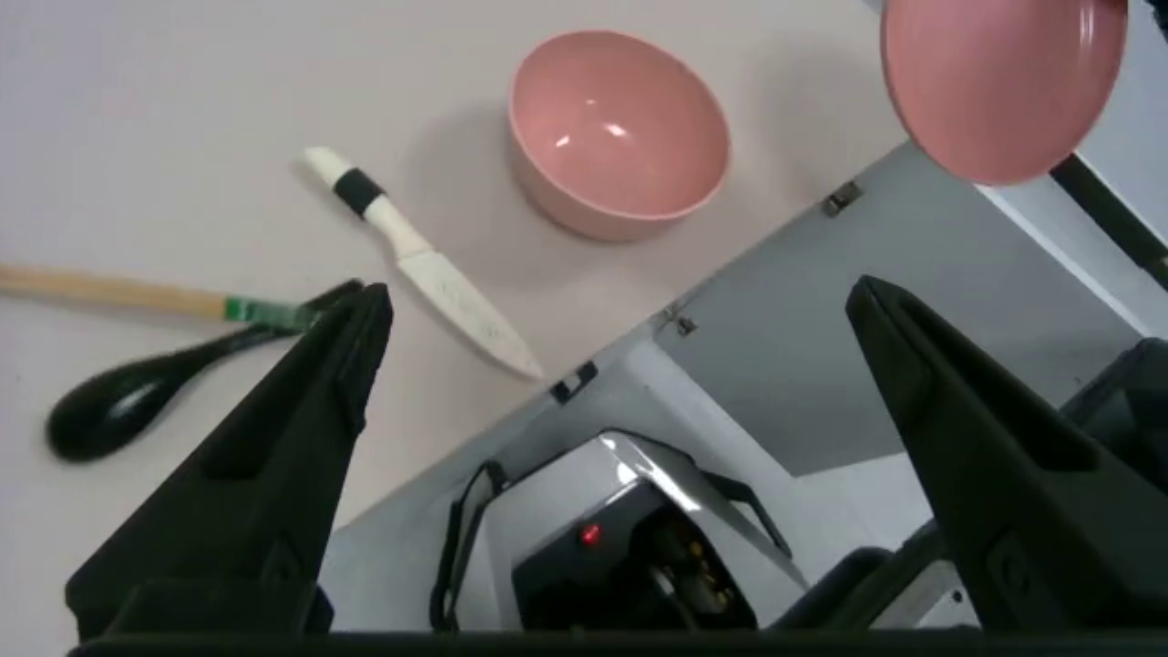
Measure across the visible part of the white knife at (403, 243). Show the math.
Physical size ≈ 20.5 cm
Edge pixels: (312, 148), (533, 378)
Apparent size = √((533 − 312)² + (378 − 148)²) = 319 px
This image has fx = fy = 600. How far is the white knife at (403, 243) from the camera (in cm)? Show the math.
Depth = focal length × physical size ÷ apparent size = 600 × 20.5 ÷ 319 = 38.6 cm
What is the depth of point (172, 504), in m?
0.075
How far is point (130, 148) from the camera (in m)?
0.361
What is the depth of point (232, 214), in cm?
36.1
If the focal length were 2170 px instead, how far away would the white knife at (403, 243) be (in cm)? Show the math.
Depth = focal length × physical size ÷ apparent size = 2170 × 20.5 ÷ 319 = 139.5 cm
